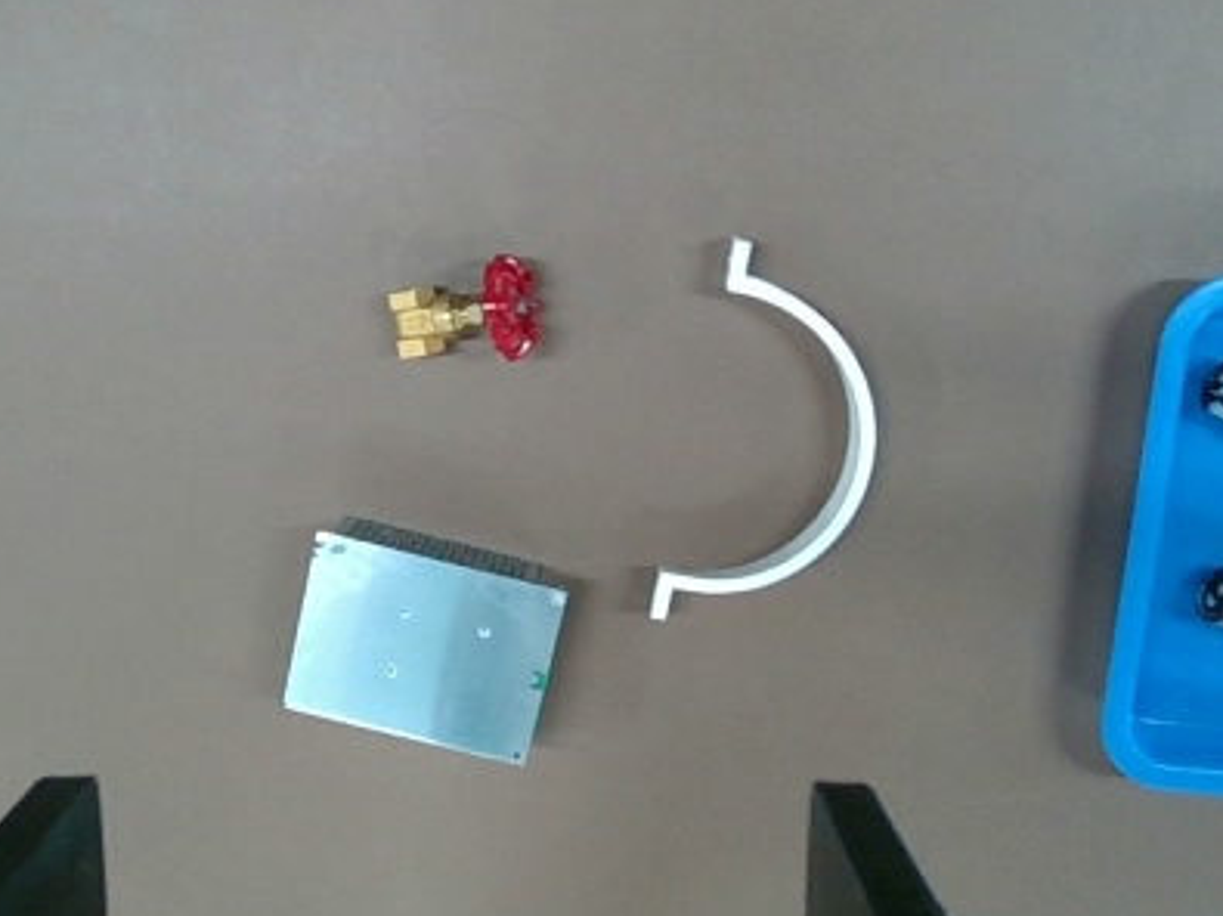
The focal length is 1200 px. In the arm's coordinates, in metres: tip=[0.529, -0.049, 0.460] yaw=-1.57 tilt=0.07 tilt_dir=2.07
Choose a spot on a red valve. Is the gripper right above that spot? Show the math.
Red valve: pixel (509, 301)
Going straight down, the gripper lands at: (565, 405)
Error right in the picture ≈ -0.024 m
Error up in the picture ≈ 0.056 m
Picture right, in the arm's axes = (cos(yaw), sin(yaw)) = (cos(-1.57), sin(-1.57)) = (0.001, -1.000)
Picture up, in the arm's axes = (-sin(yaw), cos(yaw)) = (1.000, 0.001)
Move = error right × picture right + error up × picture up = -0.024 × (0.001, -1.000) + 0.056 × (1.000, 0.001) = (0.056, 0.024) m
New position = tip + move = (0.529, -0.049) + (0.056, 0.024) = (0.585, -0.025) m
Length of the move = √(0.056² + 0.024²) = 0.061 m
Lined up (within 0.02 m)? 0.061 ≥ 0.02, so no
